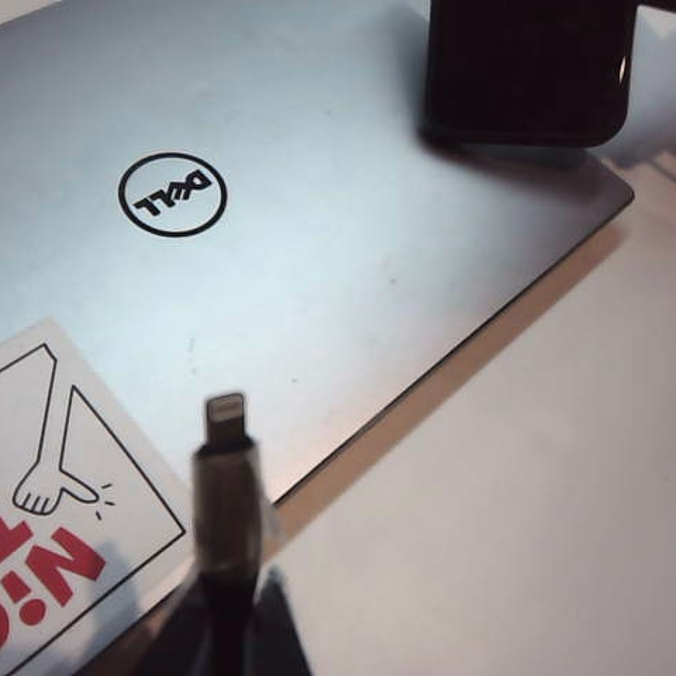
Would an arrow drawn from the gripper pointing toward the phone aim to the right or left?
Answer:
right
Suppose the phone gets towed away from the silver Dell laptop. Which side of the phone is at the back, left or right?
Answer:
left
